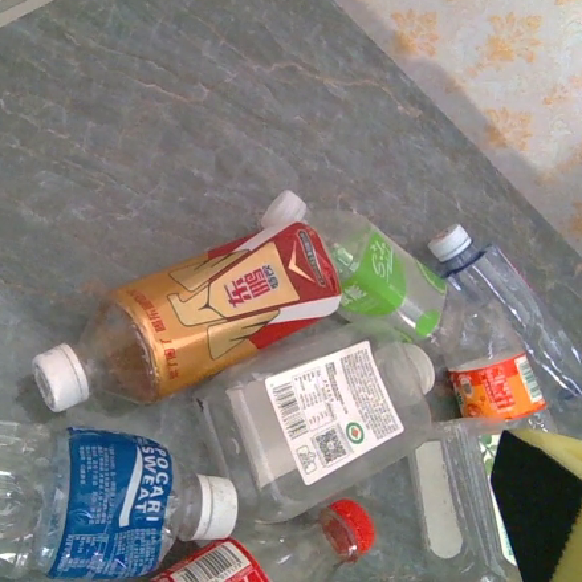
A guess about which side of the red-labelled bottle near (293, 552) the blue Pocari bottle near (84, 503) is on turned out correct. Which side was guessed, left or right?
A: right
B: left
B
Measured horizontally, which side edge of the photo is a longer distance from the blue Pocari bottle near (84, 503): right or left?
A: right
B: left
A
